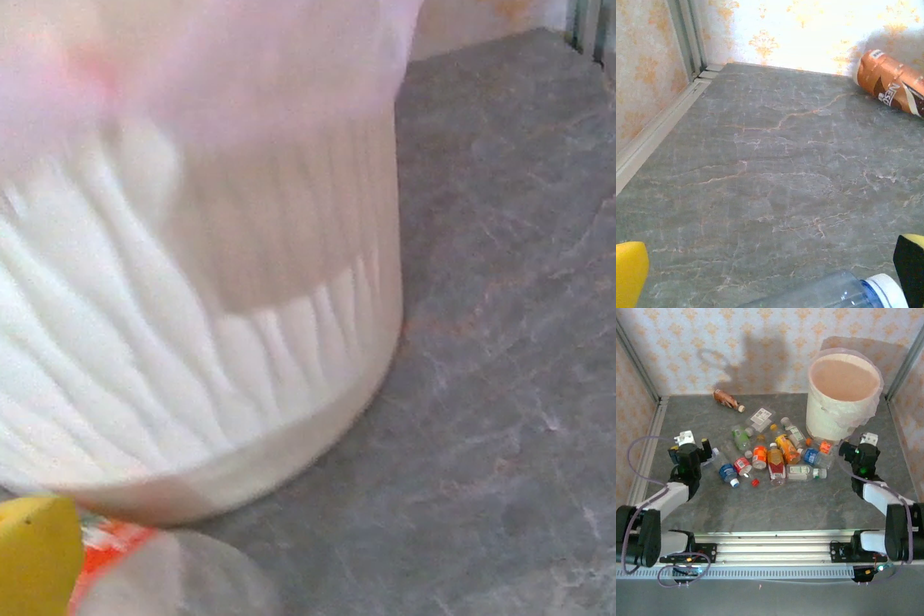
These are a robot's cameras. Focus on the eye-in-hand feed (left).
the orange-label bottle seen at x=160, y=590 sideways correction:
left by 6.6 cm
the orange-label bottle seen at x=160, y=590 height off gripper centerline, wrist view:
down by 9.0 cm
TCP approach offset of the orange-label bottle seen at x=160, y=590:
5.6 cm
